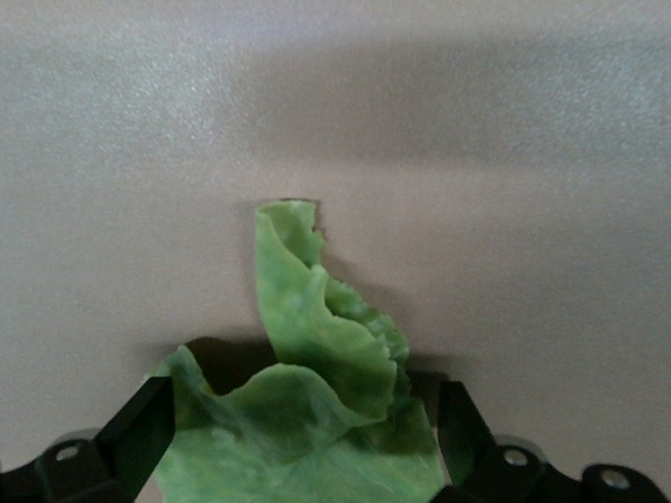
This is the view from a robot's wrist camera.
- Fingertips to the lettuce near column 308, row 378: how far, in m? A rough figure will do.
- The lettuce near column 308, row 378 is 0.05 m away.
